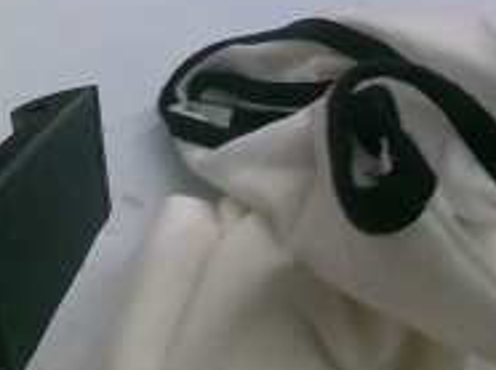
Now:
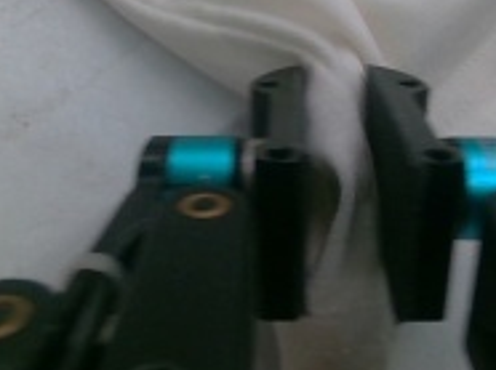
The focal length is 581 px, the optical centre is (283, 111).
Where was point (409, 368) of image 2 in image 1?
out of view
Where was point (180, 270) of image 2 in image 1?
on the gripper
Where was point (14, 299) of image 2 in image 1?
on the gripper
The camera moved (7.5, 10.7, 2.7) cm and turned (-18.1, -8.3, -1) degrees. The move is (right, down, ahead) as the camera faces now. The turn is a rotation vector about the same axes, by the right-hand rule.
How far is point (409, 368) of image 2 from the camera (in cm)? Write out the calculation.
Match in image 1: out of view, so can't triangulate
Estimated depth ≈ 8.7 cm
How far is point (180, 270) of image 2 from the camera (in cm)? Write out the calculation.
Match in image 1: it moves with the camera, so can't triangulate
Estimated depth ≈ 6.0 cm
